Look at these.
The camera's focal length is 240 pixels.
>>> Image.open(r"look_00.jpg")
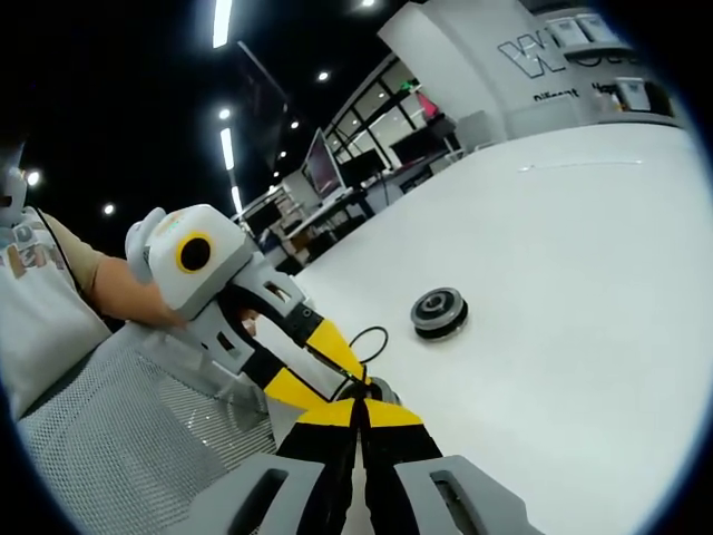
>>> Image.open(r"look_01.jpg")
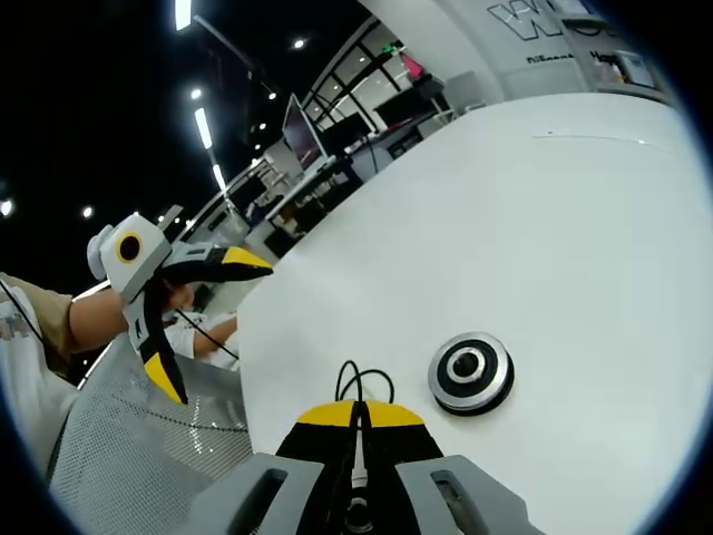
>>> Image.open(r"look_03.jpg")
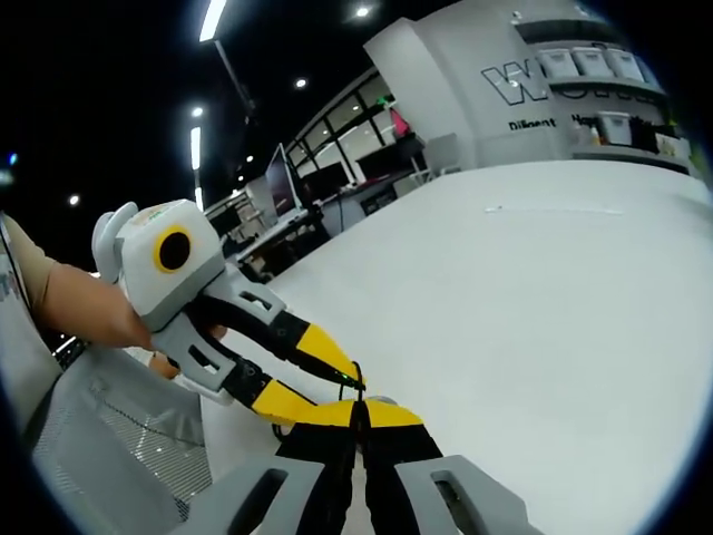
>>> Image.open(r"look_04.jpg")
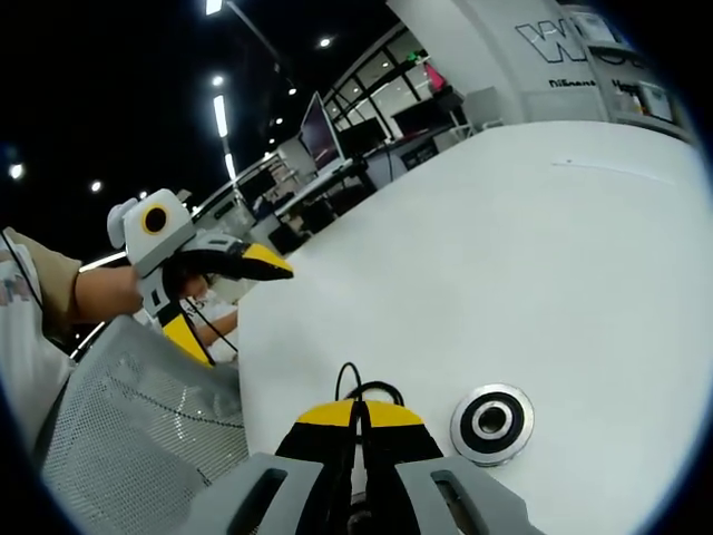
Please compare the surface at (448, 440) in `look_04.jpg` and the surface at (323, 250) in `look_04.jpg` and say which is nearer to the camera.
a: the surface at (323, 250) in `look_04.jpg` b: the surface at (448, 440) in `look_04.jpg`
b: the surface at (448, 440) in `look_04.jpg`
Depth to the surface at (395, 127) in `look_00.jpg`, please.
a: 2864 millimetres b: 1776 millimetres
a: 2864 millimetres
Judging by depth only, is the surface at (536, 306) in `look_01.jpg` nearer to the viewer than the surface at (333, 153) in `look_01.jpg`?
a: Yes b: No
a: Yes
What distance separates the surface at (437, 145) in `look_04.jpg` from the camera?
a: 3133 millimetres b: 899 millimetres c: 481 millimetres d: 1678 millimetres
d: 1678 millimetres
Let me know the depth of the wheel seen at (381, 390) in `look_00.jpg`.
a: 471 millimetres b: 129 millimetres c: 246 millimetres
b: 129 millimetres
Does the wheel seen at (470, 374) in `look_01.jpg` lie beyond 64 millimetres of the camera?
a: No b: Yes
b: Yes
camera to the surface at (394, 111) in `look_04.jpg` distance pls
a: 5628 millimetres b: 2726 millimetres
b: 2726 millimetres
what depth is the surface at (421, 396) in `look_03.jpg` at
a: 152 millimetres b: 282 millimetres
a: 152 millimetres
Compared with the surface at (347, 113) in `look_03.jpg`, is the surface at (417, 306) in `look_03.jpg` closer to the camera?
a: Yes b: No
a: Yes
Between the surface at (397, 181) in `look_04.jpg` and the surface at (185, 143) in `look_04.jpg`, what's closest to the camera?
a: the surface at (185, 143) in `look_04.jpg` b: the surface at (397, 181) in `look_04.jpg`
b: the surface at (397, 181) in `look_04.jpg`
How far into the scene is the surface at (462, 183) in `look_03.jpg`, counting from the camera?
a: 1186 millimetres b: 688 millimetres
b: 688 millimetres
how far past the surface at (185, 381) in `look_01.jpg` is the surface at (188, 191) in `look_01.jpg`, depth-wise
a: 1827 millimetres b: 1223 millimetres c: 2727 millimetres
c: 2727 millimetres
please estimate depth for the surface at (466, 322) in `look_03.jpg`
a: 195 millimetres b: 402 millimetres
a: 195 millimetres
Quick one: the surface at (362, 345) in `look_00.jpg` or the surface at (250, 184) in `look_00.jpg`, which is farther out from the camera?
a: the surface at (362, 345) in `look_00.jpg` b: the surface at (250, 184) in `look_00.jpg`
b: the surface at (250, 184) in `look_00.jpg`
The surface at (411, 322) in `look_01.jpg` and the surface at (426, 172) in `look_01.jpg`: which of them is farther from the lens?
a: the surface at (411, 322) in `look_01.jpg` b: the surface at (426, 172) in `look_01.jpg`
b: the surface at (426, 172) in `look_01.jpg`
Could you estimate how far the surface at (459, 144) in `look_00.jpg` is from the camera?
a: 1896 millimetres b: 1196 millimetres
a: 1896 millimetres
